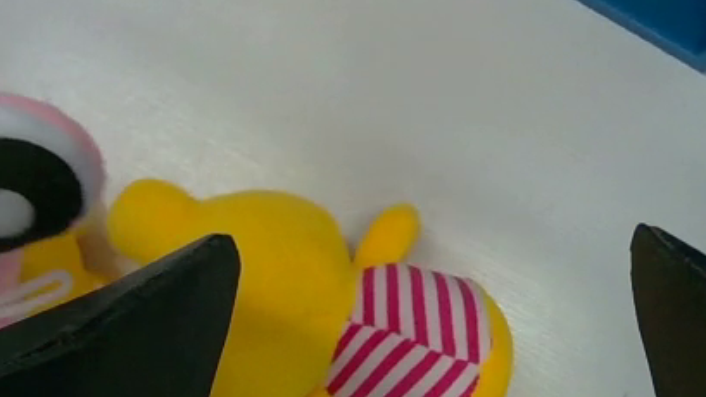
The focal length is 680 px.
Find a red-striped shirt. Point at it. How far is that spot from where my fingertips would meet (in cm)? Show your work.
Where the fingertips would meet: pixel (431, 245), depth ≈ 14.9 cm
Red-striped shirt: pixel (415, 340), depth ≈ 30.4 cm
Forward = object depth - fingertip depth = 30.4 - 14.9 = 15.5 cm
Right of the fingertips ≈ -1.3 cm
Down from the fingertips ≈ 6.3 cm
Total distance = sqrt(forward^2 + right^2 + down^2) = sqrt(15.5^2 + (-1.3)^2 + 6.3^2) = 16.8 cm
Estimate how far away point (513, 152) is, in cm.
41.5
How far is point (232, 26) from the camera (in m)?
0.410
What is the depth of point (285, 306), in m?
0.300
